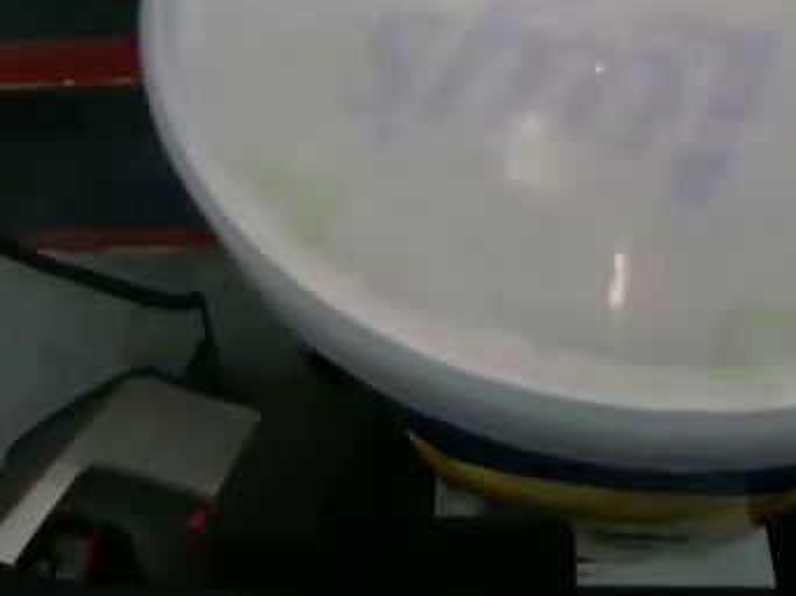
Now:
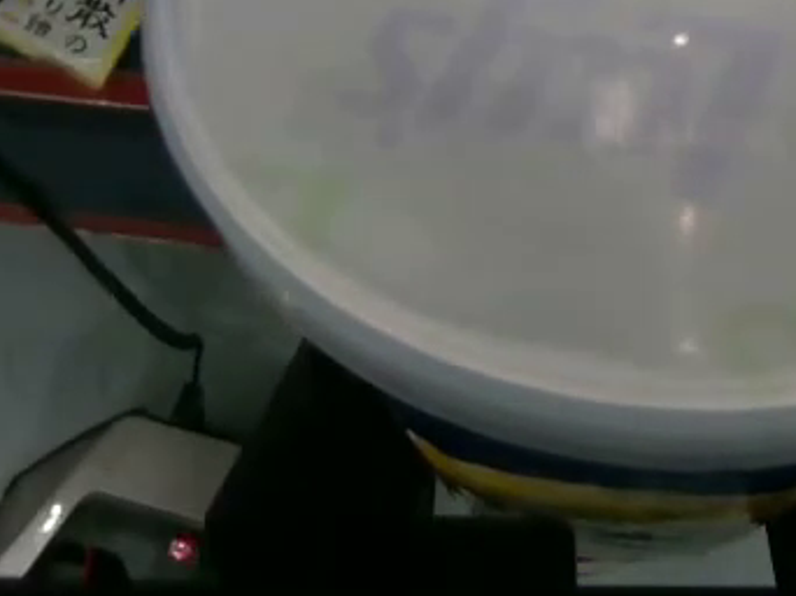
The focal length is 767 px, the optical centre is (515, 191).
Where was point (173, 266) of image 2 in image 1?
[114, 277]
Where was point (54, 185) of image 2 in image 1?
out of view
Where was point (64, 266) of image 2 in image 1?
out of view
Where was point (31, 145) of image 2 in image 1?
out of view
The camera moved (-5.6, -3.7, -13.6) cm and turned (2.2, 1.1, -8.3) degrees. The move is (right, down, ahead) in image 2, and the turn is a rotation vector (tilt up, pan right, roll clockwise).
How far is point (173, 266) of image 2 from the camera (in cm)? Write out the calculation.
Same point in image 1: (114, 277)
Lens distortion: small
Without the rotation = (114, 277) rotated by (-2.2, -1.1, 8.3) degrees = (83, 247)
Disparity in x = 83 - 173 = -90 px
Pixels from centre = 83 - 515 = -432 px
Depth = (focal length * move right - pixels from centre * move ahead) / disparity = (767 * (-5.6) - (-432) * (-13.6)) / (-90) = (-4295.2 - 5875.2) / (-90) = -10170.4 / (-90) = 113.0 cm
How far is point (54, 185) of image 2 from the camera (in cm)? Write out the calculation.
Same point in image 1: out of view, so can't triangulate
Depth ~ 107.5 cm
